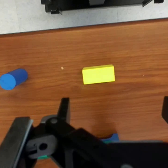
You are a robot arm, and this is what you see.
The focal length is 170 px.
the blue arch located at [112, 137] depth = 37.3 cm
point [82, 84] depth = 36.3 cm
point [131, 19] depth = 101.3 cm
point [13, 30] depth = 108.6 cm
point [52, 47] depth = 34.7 cm
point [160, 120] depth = 37.2 cm
